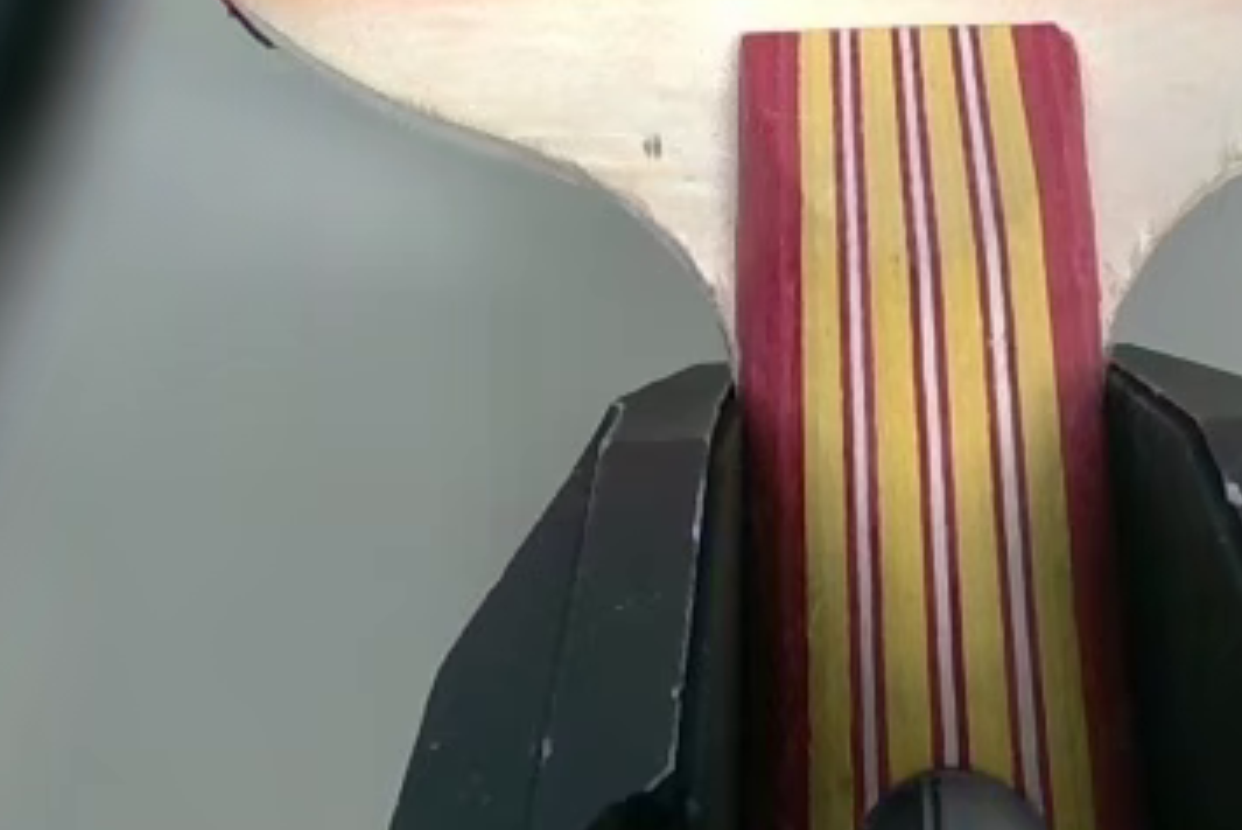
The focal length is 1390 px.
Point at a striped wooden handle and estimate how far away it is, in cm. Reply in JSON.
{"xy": [918, 264], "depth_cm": 9.3}
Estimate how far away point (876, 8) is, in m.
0.10
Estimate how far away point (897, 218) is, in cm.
9.6
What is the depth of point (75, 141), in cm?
14.7
